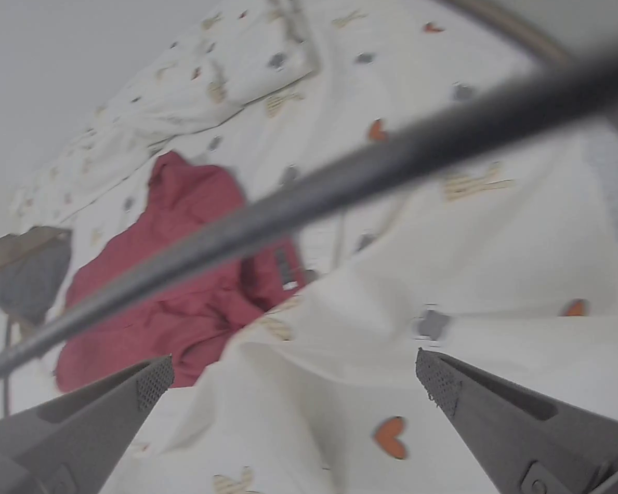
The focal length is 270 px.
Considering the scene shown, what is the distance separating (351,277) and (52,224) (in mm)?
1266

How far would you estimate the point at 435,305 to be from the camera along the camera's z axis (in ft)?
0.849

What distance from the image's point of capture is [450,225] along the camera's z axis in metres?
0.276

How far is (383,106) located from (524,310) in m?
0.320

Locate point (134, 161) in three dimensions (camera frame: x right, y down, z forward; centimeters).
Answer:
(-46.8, -22.4, 62.0)

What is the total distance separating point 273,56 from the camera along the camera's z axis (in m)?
0.426

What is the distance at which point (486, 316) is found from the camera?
235 mm

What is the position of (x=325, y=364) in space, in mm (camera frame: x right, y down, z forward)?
(19, 128, 284)

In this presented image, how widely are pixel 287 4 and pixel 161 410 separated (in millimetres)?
913

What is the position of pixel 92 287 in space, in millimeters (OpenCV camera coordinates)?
(-510, 104, 525)

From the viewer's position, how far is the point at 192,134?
55.7 cm

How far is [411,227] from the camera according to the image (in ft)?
0.958

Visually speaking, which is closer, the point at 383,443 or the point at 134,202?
the point at 383,443

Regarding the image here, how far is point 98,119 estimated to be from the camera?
83.2 cm

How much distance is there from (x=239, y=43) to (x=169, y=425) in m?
0.745

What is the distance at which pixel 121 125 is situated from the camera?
56.7 cm

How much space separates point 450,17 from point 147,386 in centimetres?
65.4

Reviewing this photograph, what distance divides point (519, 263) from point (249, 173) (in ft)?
1.287

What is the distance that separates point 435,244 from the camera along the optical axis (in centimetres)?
27.7

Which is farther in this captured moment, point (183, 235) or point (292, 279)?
point (183, 235)

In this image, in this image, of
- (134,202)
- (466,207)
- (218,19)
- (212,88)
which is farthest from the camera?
(218,19)

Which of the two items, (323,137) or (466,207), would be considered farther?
(323,137)

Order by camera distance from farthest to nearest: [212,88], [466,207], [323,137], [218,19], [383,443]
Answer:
[218,19], [212,88], [323,137], [466,207], [383,443]
